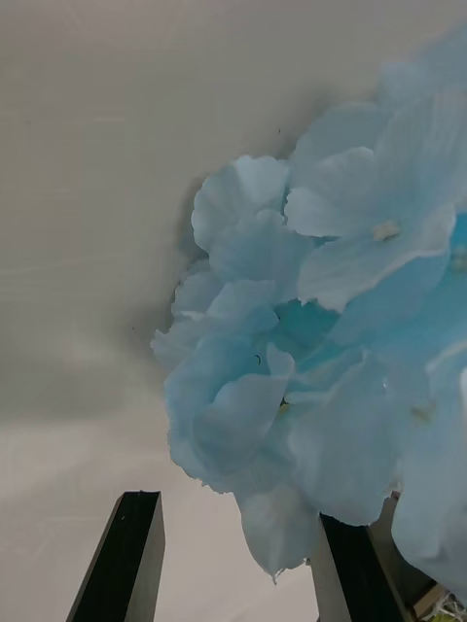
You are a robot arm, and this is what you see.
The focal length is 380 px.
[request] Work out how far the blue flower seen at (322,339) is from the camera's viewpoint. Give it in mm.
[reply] 82 mm, roughly.
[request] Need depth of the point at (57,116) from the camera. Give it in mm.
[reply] About 79 mm from the camera.
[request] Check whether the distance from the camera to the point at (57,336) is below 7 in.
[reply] Yes
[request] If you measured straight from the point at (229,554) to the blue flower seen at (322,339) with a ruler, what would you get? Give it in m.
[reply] I'd say 0.193 m.
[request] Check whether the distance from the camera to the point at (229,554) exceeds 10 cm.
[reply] Yes
